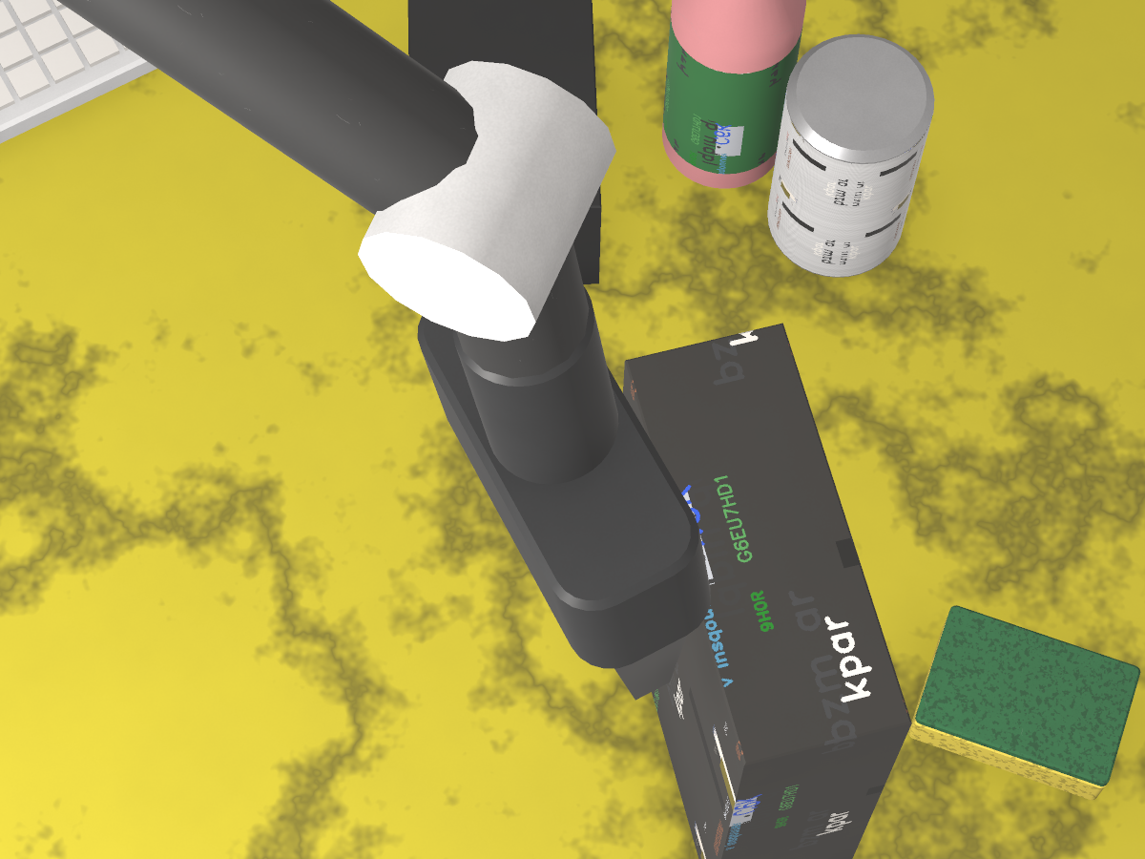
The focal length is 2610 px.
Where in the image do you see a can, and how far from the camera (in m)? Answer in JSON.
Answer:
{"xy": [848, 154], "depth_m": 1.148}

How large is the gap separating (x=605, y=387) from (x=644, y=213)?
1.506ft

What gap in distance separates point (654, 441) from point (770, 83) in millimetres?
271

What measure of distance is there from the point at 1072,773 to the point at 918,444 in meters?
0.18

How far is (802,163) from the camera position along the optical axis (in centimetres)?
117.2

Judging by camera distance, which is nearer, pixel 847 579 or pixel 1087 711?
pixel 847 579

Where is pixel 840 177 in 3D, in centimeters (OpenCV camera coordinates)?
(11.9, -11.3, 116.3)

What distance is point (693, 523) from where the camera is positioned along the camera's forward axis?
2.765ft

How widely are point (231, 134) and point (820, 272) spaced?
29.8 centimetres

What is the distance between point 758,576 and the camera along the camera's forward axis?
963 mm

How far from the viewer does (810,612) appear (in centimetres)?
95.7

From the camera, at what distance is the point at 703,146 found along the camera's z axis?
124.3cm

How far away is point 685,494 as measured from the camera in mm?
975

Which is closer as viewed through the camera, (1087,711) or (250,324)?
(1087,711)

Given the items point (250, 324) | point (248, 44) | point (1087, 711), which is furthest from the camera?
point (250, 324)

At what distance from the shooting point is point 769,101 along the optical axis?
120.9cm

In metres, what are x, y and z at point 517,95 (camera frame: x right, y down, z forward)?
(-0.015, -0.091, 0.711)

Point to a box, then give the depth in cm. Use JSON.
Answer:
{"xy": [781, 618], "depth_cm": 95.6}

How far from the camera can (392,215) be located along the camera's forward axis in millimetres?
703
